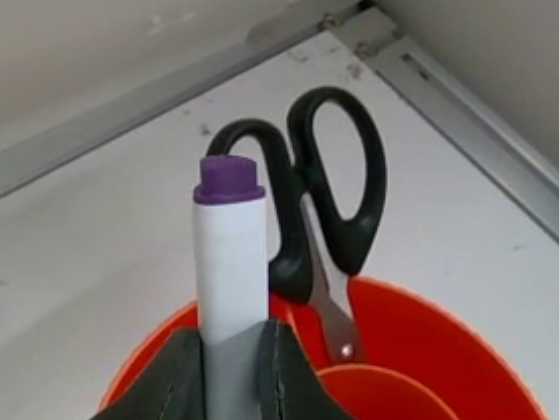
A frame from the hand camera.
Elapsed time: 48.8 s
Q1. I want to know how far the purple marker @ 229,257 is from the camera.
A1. about 0.141 meters

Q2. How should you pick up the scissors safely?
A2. Grip them by the handles

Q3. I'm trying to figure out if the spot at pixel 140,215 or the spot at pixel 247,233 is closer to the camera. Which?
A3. the spot at pixel 247,233

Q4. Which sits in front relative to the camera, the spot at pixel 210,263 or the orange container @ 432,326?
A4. the spot at pixel 210,263

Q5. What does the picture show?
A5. A gripper holds a white marker with a purple end above a red-orange container that has black-handled scissors standing in it.

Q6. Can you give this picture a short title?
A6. Gripper Over a Desk Organizer

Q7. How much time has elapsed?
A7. 48.8 seconds have elapsed.

